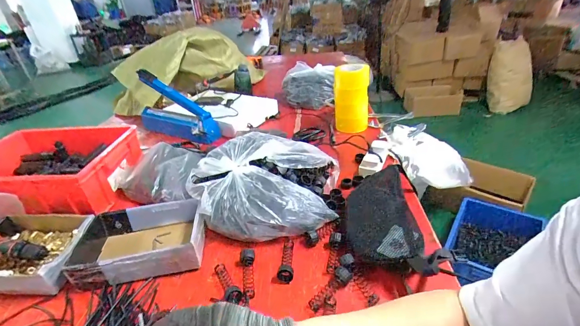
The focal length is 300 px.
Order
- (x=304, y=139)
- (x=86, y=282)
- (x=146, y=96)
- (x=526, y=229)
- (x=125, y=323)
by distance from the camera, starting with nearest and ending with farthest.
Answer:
(x=125, y=323) → (x=86, y=282) → (x=304, y=139) → (x=146, y=96) → (x=526, y=229)

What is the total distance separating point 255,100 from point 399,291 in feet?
3.277

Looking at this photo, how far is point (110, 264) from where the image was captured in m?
0.579

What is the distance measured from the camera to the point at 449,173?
61.28 inches

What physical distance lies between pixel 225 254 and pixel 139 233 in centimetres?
22.8

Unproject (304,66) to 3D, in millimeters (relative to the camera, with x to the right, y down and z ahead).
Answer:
(63, -432, 1343)

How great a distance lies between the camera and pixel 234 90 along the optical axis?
144.6 centimetres

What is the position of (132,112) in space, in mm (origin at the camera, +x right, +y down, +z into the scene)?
(-741, -236, 1417)

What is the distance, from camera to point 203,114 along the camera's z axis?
3.587 ft

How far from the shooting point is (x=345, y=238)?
0.621 meters

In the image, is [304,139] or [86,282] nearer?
[86,282]

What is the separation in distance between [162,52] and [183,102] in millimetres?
343

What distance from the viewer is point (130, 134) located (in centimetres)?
93.3

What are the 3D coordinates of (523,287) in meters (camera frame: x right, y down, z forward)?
(0.204, 0.109, 0.264)

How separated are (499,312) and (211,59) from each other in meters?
1.456

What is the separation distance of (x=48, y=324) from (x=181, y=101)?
2.546 feet

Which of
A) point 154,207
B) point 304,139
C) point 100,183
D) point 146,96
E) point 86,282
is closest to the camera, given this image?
point 86,282

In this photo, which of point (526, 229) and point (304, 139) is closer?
point (304, 139)

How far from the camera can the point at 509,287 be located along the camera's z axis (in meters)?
0.274

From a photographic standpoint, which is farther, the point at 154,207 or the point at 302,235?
the point at 154,207

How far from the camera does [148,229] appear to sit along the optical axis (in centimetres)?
74.0

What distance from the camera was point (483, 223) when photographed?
61.66 inches

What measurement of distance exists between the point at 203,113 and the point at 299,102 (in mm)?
428
